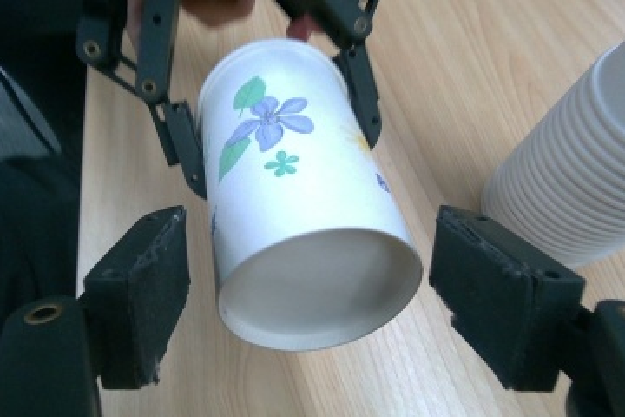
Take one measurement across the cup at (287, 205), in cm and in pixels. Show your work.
Real size ~ 10.4 cm
Opposite edges: (226, 56), (343, 342)
Size in the image = sqrt((343 - 226)**2 + (342 - 56)**2) = 309 px
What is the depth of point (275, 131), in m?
0.11
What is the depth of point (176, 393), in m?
0.19
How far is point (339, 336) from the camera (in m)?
0.12
